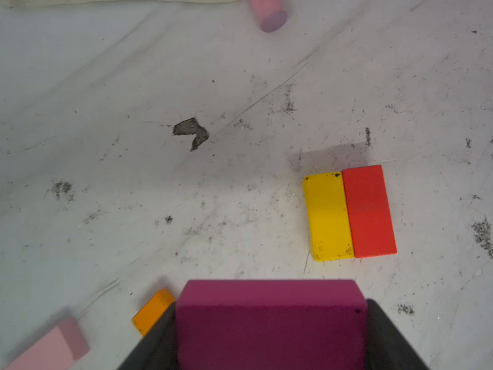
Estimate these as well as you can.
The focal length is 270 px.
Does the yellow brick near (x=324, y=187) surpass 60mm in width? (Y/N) N
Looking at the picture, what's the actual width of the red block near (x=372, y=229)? about 29mm
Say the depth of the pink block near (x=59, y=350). about 201mm
